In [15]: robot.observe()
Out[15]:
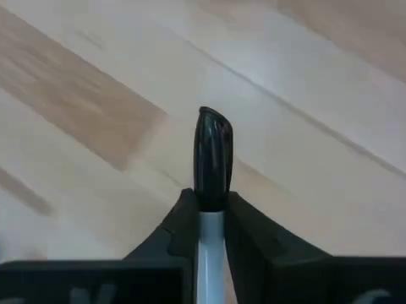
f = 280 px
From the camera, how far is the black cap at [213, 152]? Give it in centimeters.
10.1

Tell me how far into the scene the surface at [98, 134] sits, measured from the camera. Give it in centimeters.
16.7

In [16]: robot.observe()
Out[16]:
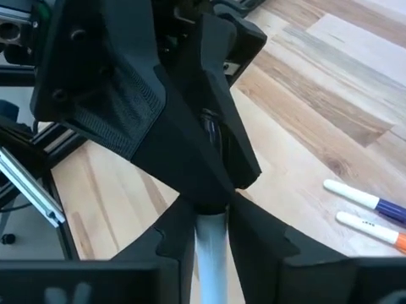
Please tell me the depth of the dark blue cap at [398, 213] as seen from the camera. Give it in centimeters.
26.7

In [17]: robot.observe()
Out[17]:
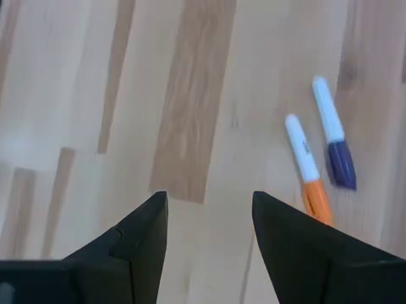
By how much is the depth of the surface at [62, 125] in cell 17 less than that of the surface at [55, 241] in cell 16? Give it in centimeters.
14.0

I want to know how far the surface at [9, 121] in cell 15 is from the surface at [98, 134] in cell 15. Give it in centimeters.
6.2

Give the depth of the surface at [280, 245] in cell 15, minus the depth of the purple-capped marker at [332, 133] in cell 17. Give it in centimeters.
-14.1

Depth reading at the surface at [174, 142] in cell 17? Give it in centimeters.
22.9

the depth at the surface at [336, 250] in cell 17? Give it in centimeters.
6.3

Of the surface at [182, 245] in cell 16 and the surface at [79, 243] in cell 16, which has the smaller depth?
surface at [182, 245] in cell 16

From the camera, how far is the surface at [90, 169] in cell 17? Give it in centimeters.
23.5

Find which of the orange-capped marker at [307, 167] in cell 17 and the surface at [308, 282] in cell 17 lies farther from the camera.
orange-capped marker at [307, 167] in cell 17

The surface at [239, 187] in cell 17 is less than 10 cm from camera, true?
nope

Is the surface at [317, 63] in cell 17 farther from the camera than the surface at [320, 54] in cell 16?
nope

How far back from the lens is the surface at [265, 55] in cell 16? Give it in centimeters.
41.7

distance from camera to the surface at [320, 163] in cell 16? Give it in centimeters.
32.1

